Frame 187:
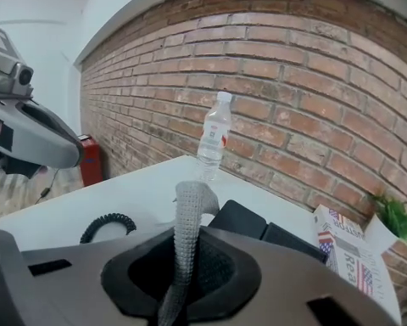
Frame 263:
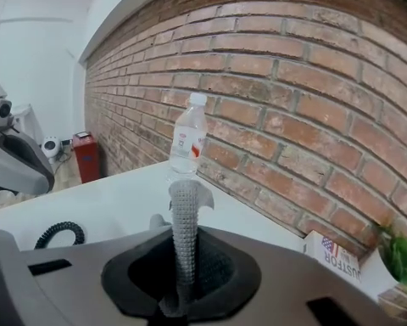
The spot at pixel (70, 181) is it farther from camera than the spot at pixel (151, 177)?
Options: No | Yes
Yes
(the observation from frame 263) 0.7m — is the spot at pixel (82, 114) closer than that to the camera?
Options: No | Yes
No
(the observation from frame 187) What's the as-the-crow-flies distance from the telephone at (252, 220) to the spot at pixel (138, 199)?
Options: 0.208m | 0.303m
0.208m
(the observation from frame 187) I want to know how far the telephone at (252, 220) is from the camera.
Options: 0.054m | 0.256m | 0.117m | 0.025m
0.117m
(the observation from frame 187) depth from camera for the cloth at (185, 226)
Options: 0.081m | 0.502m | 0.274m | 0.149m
0.081m
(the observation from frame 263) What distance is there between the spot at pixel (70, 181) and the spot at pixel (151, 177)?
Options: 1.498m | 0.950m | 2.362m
1.498m
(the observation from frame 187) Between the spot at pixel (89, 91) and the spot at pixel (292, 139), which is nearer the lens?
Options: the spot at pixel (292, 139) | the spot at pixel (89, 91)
the spot at pixel (292, 139)
